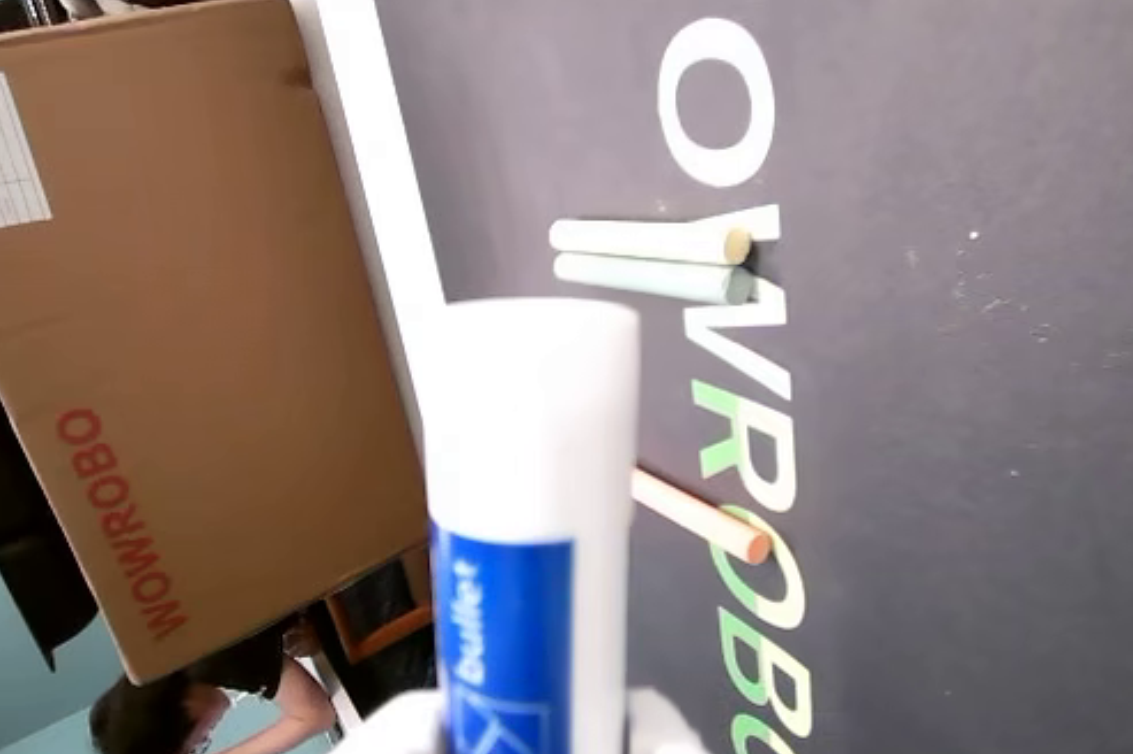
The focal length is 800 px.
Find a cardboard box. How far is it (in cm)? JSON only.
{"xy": [122, 182], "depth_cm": 44.8}
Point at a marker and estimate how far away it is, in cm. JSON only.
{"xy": [690, 283], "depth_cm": 20.9}
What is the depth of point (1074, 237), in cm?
13.2
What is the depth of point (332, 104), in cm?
48.4
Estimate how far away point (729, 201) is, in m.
0.197
